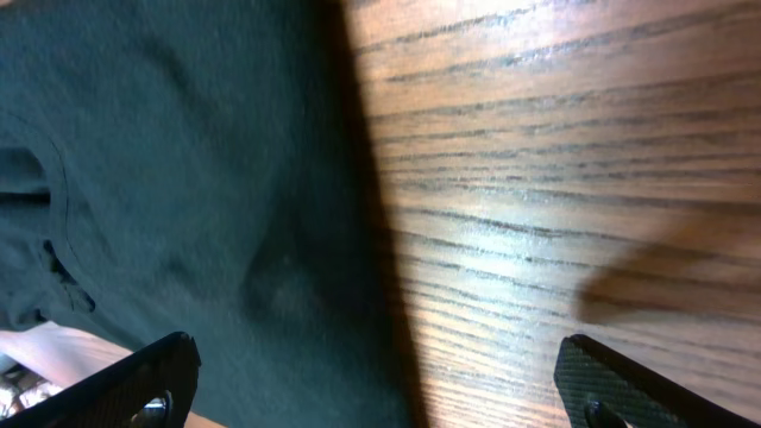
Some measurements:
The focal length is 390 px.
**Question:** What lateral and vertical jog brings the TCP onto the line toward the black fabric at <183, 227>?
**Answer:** 0.068 meters left and 0.011 meters up, then it's aligned.

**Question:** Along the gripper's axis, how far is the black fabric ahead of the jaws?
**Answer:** 0.048 meters in the pointing direction.

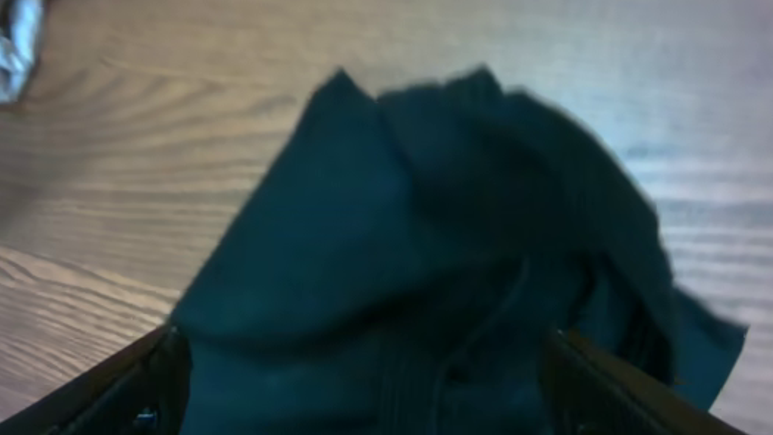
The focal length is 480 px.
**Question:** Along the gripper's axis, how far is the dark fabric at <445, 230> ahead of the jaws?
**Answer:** 0.129 meters in the pointing direction.

